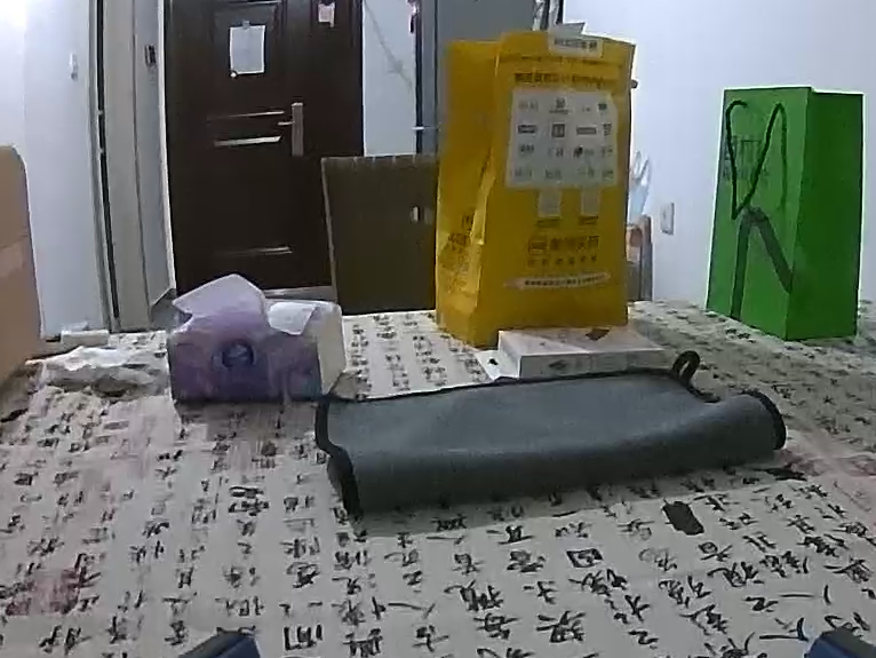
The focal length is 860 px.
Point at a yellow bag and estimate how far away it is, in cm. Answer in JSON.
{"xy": [536, 117], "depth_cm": 76.1}
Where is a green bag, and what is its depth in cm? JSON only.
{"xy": [790, 149], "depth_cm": 83.6}
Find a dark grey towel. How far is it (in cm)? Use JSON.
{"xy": [517, 437], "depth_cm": 55.9}
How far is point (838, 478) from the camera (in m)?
0.529
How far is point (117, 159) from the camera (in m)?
3.827
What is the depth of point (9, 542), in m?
0.435
